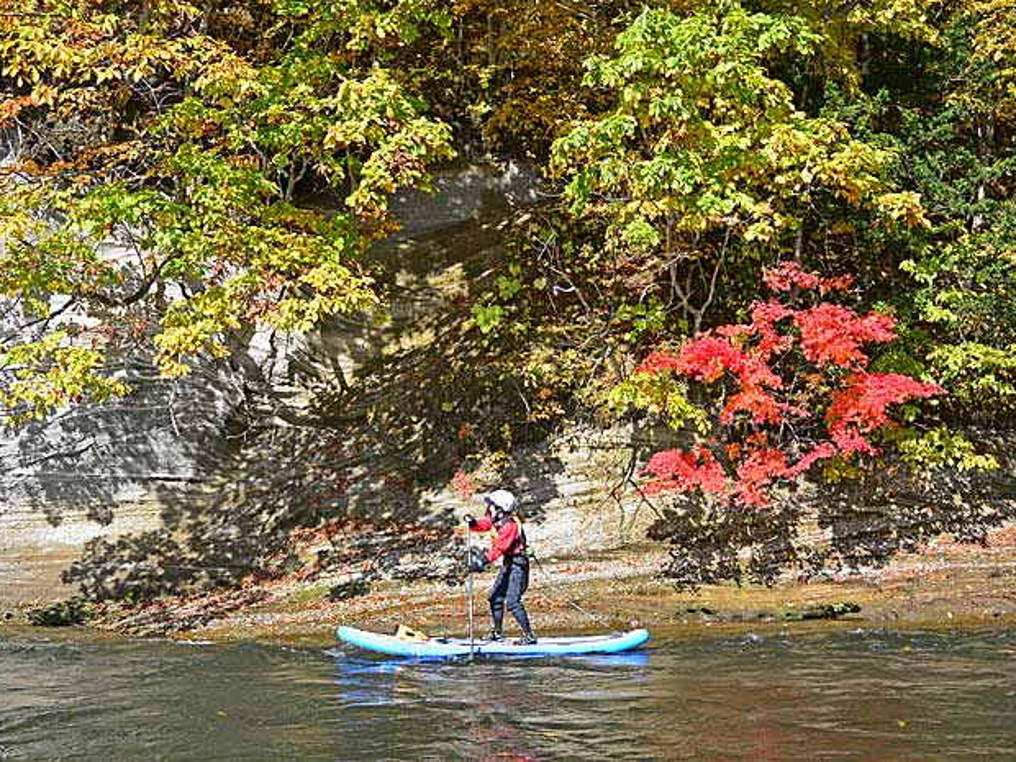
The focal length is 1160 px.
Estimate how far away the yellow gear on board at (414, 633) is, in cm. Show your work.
Edges: (396, 629), (430, 639)
Real size ~ 38.0 cm
Size in the image = sqrt((430 - 396)**2 + (639 - 629)**2) = 35 px
Distance = focal length * real size / size in the image = 1160 * 38.0 / 35 = 1259.4 cm
